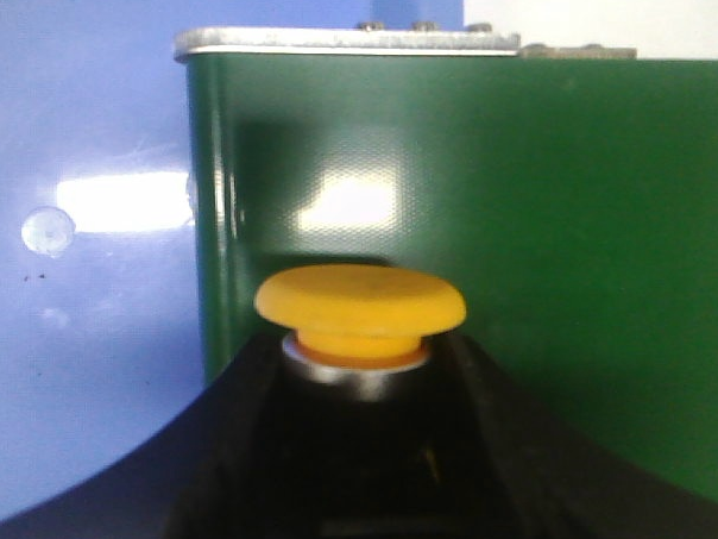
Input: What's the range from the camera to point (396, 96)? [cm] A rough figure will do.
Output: Roughly 14 cm.
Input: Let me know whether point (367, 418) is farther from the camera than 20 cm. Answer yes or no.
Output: No
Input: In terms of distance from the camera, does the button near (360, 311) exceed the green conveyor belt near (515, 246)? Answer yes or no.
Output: No
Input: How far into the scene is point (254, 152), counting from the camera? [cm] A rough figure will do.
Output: Depth: 13 cm.
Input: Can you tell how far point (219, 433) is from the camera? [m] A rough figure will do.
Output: Maybe 0.08 m.
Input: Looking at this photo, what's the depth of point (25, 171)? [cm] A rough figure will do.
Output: That's 19 cm.
